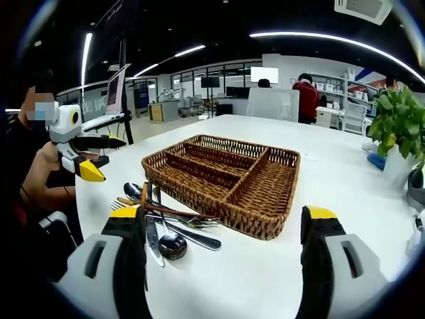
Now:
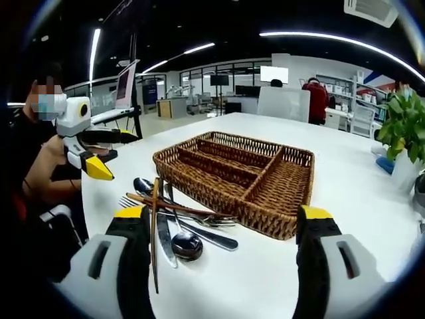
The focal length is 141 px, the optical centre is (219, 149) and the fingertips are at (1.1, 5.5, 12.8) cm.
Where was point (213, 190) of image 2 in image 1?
[196, 193]
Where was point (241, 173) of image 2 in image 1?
[225, 175]
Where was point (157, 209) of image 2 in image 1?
[146, 212]
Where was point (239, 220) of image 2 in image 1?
[222, 221]
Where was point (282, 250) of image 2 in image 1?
[265, 250]
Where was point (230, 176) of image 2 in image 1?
[215, 178]
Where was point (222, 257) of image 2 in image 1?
[206, 256]
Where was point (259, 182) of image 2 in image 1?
[243, 184]
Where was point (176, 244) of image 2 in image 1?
[163, 244]
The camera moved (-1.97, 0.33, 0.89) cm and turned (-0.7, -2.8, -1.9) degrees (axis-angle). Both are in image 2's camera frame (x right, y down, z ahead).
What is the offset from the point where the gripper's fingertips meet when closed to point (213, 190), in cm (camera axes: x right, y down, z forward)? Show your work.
Same point in image 1: (196, 193)
Lens distortion: too large to triangulate
Depth by eye ≈ 21.6 cm
Right of the camera ≈ -1.0 cm
Down from the camera ≈ 6.5 cm
Offset = (right, down, depth) - fingertips = (-1.0, 6.5, 21.6) - (1.1, 5.5, 12.8) = (-2.1, 1.0, 8.8) cm
Is that point where the fingertips would close? no
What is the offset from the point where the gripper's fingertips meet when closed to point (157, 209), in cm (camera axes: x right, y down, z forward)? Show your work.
Same point in image 1: (146, 212)
Lens distortion: too large to triangulate
Depth by eye ≈ 22.1 cm
Right of the camera ≈ -11.3 cm
Down from the camera ≈ 11.1 cm
Offset = (right, down, depth) - fingertips = (-11.3, 11.1, 22.1) - (1.1, 5.5, 12.8) = (-12.4, 5.6, 9.3) cm
Is that point where the fingertips would close? no
